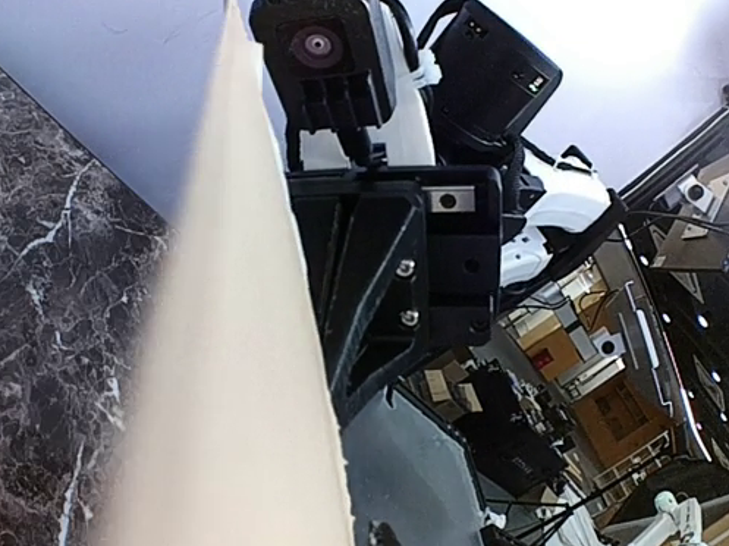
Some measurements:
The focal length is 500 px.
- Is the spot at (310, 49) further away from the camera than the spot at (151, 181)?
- No.
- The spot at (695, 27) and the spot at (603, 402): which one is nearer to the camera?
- The spot at (695, 27).
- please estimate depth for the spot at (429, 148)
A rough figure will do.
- 18 centimeters.
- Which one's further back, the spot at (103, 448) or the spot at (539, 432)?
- The spot at (539, 432).
